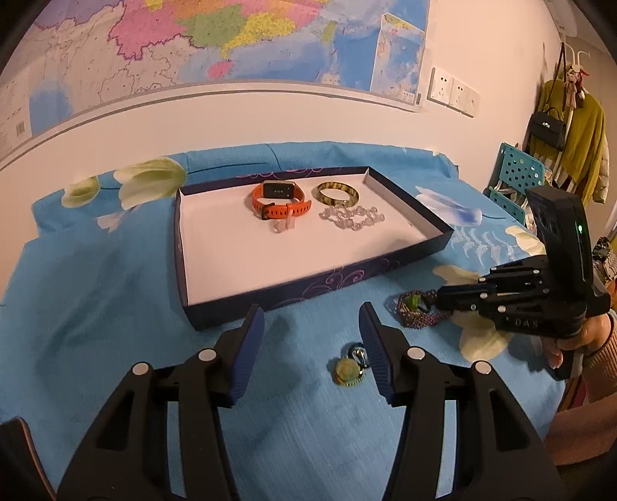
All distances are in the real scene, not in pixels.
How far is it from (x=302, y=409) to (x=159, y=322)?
4.96 inches

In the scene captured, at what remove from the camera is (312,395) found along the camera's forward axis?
135mm

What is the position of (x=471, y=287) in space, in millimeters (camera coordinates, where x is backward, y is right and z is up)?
(-184, 151, -37)

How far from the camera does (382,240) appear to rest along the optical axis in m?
0.271

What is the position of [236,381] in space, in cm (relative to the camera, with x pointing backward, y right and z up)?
(-7.0, -2.6, -4.6)

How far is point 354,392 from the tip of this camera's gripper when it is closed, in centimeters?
7.1

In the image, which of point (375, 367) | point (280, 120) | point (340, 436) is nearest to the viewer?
point (375, 367)

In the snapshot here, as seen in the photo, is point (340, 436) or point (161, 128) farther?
point (161, 128)

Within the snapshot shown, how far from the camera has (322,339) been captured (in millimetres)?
170

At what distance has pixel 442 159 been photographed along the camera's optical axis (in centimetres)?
55.6

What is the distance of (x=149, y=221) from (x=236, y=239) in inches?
4.80

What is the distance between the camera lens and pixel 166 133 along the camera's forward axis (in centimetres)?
28.4

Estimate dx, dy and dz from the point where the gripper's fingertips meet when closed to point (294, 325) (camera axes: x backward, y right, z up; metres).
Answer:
(-0.046, -0.013, -0.025)

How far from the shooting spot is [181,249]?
192 millimetres

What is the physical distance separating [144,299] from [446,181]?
2.004ft

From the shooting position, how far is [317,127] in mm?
392

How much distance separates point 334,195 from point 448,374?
301mm

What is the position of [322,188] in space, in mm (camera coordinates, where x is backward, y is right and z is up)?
(-347, 18, 89)

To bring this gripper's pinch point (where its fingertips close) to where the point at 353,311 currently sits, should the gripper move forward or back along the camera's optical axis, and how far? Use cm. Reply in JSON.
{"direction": "forward", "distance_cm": 6.2}

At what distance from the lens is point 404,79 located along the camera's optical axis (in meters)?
0.381

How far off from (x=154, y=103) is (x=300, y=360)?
0.380 m

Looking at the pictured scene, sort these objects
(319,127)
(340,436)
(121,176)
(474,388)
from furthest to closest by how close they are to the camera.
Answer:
1. (319,127)
2. (121,176)
3. (340,436)
4. (474,388)

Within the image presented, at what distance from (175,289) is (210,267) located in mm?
40

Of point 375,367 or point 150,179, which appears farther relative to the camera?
point 150,179

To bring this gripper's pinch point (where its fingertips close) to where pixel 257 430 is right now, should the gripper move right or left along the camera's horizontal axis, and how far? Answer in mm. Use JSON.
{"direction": "left", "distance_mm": 32}

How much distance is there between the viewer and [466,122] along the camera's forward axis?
53.1cm

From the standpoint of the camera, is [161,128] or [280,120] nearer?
[161,128]
